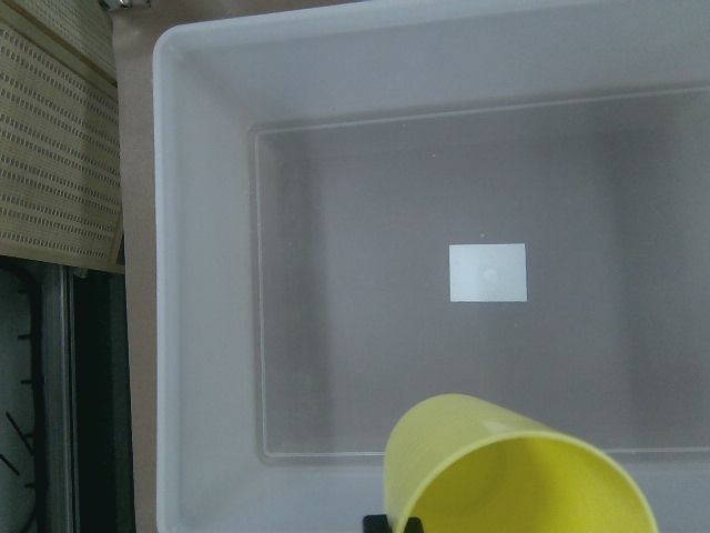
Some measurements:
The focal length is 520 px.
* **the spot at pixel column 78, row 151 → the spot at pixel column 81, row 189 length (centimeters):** 7.5
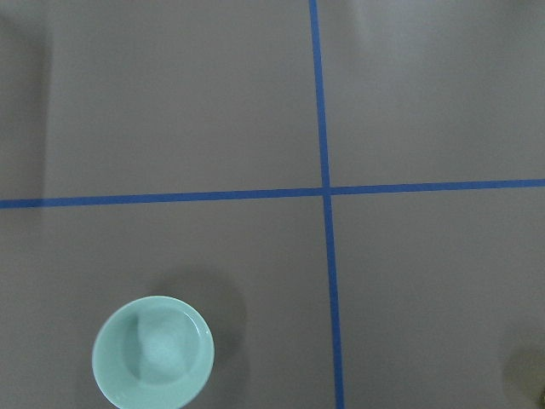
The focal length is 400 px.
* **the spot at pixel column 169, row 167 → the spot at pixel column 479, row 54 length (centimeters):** 44.1
